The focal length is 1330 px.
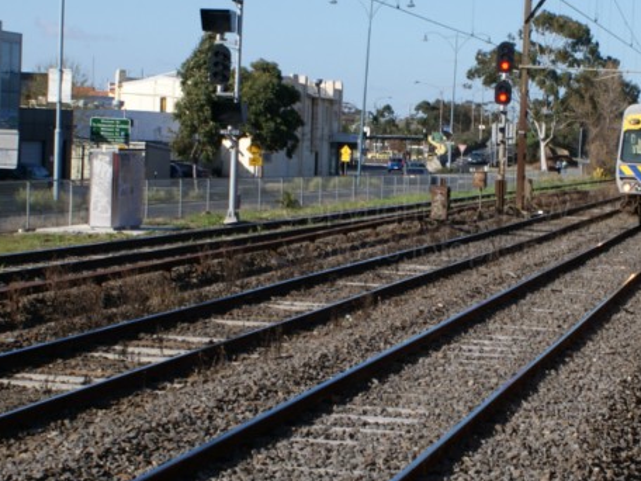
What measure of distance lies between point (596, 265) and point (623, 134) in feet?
34.4

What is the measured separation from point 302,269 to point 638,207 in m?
16.1

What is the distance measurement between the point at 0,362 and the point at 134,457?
3.82 metres

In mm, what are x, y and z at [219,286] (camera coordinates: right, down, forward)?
(-1470, 673, 19797)

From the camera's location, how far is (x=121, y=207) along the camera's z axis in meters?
30.3

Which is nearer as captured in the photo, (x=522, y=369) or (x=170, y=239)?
(x=522, y=369)

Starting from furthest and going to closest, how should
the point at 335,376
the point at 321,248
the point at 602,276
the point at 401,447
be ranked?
the point at 321,248 > the point at 602,276 > the point at 335,376 > the point at 401,447

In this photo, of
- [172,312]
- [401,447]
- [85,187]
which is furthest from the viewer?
[85,187]

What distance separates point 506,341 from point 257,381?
12.6 feet

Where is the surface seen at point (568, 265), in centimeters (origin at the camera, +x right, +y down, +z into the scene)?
(429, 43, 2279)

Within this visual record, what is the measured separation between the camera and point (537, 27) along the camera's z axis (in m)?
74.7

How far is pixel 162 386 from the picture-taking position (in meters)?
12.0

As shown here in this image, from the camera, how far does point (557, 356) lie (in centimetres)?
1362

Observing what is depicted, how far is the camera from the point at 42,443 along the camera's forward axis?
31.9ft

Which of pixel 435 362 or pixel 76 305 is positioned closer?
pixel 435 362

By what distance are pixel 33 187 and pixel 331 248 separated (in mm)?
11690

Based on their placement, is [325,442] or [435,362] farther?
[435,362]

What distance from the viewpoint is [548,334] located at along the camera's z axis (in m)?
15.3

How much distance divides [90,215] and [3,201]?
2.77m

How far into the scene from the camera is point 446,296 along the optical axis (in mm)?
18767

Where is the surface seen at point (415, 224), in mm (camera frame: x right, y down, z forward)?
(2287, -388, 31949)

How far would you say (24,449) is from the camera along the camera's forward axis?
9.57 m

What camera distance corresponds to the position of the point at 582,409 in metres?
11.1
